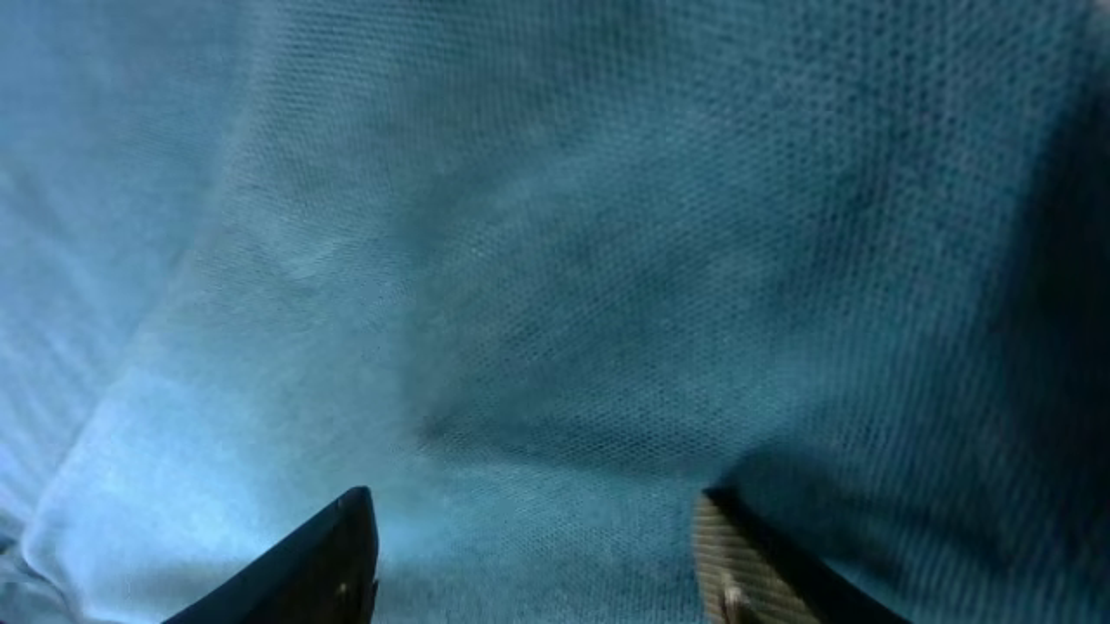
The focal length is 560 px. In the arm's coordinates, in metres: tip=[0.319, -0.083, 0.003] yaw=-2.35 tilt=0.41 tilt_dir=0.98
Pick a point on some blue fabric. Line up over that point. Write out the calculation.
Blue fabric: pixel (529, 260)
Spot straight below the gripper: (582, 454)
Error right in the picture ~ -0.012 m
Error up in the picture ~ 0.038 m
Picture right, in the arm's axes = (cos(yaw), sin(yaw)) = (cos(-2.35), sin(-2.35)) = (-0.703, -0.711)
Picture up, in the arm's axes = (-sin(yaw), cos(yaw)) = (0.711, -0.703)
Move = error right * picture right + error up * picture up = -0.012 * (-0.703, -0.711) + 0.038 * (0.711, -0.703) = (0.035, -0.018) m
Target = tip + move = (0.319, -0.083) + (0.035, -0.018) = (0.354, -0.101) m
Distance to move = sqrt(0.035**2 + (-0.018)**2) = 0.039 m
Lined up before moving (within 0.02 m)? 0.039 >= 0.02, so no
